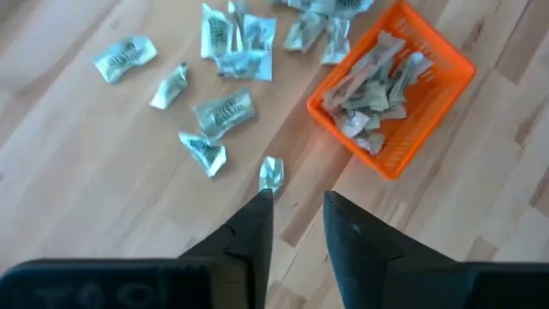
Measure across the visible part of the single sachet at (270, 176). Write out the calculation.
Physical size ≈ 2.7 cm
Edge pixels: (259, 174), (284, 179)
Size in pixels = √((284 - 259)² + (179 - 174)²) = 25 px
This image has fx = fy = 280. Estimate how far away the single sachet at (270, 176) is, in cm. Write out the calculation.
Depth = focal length × physical size / size in pixels = 280 × 2.7 / 25 = 30.2 cm
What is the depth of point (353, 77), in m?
0.310
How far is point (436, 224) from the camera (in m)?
0.328
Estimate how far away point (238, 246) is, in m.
0.064
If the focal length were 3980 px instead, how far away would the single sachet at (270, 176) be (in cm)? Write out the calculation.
Depth = focal length × physical size / size in pixels = 3980 × 2.7 / 25 = 429.8 cm
